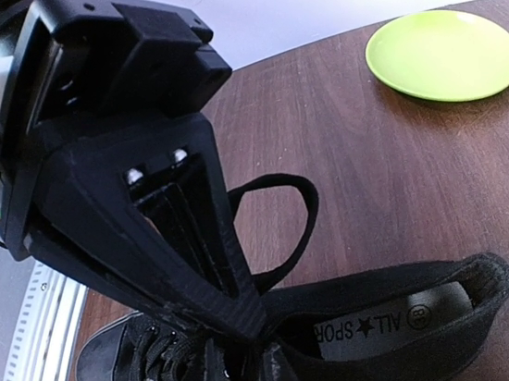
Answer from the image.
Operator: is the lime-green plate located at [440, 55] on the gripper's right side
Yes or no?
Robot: Yes
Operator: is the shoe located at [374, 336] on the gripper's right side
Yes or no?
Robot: Yes
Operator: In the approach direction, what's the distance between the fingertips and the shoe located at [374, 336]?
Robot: 31mm
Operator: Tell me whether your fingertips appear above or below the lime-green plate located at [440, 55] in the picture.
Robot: Below
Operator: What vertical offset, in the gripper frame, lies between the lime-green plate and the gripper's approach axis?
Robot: Up: 108mm
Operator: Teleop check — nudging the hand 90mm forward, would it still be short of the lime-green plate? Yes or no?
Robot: Yes
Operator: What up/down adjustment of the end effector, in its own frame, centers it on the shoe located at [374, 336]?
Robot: Down: 34mm
